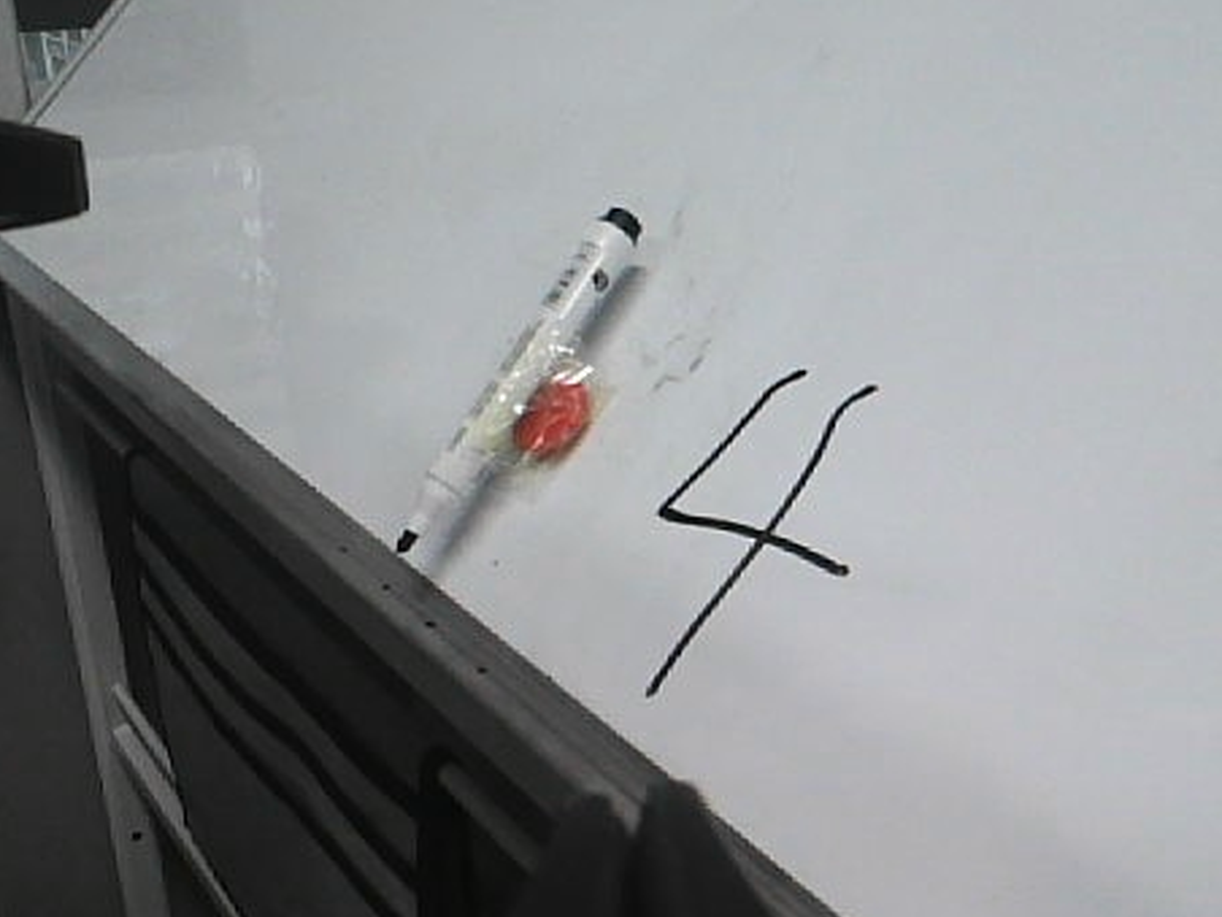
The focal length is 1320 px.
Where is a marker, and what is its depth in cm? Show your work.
Location: (585, 285)
Endpoints: (416, 542), (632, 214)
Size in pixels = √((632 − 416)² + (542 − 214)²) = 393 px
True size ≈ 12.7 cm
Distance from the camera = focal length × true size ÷ size in pixels = 1320 × 12.7 ÷ 393 = 42.7 cm
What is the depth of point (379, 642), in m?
0.436
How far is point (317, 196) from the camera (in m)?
0.607
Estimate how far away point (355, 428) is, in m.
0.499
